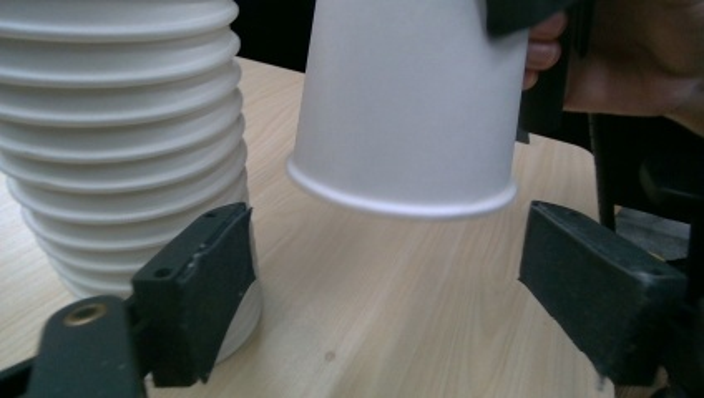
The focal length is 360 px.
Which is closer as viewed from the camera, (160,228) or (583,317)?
(583,317)

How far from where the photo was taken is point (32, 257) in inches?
9.58

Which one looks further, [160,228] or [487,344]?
[487,344]

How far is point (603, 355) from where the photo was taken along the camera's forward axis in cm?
6.9

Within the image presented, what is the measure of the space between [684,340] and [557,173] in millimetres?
388

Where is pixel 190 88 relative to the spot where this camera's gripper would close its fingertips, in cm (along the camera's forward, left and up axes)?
(0.4, 6.3, 4.4)

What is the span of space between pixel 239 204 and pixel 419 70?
2.33 inches

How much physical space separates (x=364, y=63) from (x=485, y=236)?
24.3cm

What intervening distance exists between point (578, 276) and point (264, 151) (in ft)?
1.12

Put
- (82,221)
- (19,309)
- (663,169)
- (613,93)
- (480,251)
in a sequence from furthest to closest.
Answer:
(663,169)
(480,251)
(19,309)
(613,93)
(82,221)

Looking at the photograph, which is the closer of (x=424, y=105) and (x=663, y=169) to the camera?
(x=424, y=105)

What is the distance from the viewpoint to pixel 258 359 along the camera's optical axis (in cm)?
20.3

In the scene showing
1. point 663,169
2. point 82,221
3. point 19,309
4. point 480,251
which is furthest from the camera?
point 663,169

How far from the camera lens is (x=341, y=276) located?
0.841 feet

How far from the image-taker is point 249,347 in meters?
0.21

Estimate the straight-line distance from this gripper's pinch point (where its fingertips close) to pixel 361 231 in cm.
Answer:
18.3

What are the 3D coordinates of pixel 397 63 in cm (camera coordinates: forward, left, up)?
(9.7, -1.2, 3.7)

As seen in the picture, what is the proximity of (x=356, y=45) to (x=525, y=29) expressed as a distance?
44 millimetres

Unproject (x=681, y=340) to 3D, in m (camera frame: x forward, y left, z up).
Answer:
(0.061, -0.056, -0.024)

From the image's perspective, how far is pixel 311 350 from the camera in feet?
0.69

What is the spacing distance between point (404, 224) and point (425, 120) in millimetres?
211

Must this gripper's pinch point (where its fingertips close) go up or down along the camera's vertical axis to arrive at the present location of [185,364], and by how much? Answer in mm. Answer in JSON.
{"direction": "down", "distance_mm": 23}

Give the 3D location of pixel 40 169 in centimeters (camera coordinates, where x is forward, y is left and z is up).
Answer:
(11.4, 10.0, 0.9)

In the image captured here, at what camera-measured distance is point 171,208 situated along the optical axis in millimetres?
131

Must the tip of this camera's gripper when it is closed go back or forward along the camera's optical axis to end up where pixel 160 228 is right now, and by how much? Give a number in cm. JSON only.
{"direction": "forward", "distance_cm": 2.2}

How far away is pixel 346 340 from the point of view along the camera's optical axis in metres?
0.22

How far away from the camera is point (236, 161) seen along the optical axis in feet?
0.51
